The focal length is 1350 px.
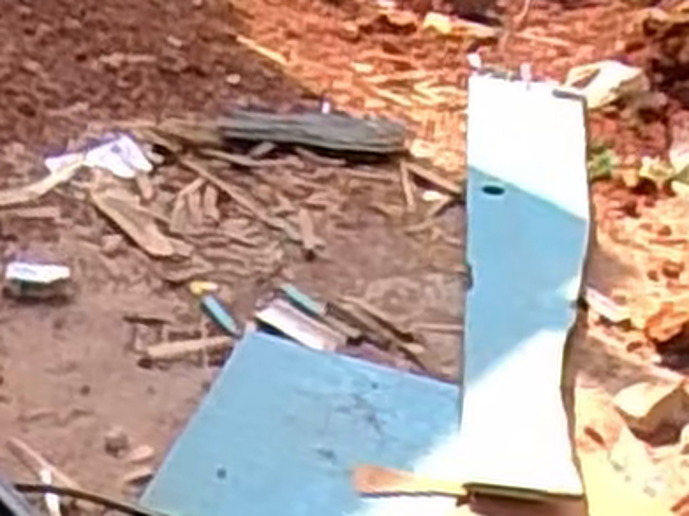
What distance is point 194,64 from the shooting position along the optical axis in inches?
57.70

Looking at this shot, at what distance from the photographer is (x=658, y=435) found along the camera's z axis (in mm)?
1045

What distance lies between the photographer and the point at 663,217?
1366 mm

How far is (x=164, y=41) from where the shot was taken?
4.911 feet

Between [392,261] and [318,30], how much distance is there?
54.1 centimetres

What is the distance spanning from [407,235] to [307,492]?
39.0cm

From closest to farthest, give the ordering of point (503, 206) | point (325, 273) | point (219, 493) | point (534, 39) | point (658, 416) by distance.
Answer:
point (219, 493) < point (658, 416) < point (325, 273) < point (503, 206) < point (534, 39)

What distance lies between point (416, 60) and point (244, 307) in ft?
2.08

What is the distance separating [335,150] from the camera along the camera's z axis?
1363mm

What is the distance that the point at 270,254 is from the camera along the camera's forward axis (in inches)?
47.10

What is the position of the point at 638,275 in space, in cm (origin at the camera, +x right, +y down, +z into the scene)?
(27.6, 1.7, 125.9)

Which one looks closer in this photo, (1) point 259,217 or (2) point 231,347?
(2) point 231,347

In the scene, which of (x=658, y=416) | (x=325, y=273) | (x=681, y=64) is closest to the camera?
(x=658, y=416)

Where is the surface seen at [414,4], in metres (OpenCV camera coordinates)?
(0.096, -0.346, 1.834)

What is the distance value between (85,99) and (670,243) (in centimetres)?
60.0

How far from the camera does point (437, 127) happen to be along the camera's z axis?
1.53 metres

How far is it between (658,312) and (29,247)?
21.20 inches

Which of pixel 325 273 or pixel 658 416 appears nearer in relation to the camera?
pixel 658 416

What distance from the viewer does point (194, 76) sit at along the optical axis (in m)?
1.44

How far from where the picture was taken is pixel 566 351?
112.2 cm

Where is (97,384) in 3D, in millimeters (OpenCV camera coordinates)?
(-184, 94, 1006)

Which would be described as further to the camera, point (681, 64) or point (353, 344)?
point (681, 64)

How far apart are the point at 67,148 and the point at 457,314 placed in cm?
41.6
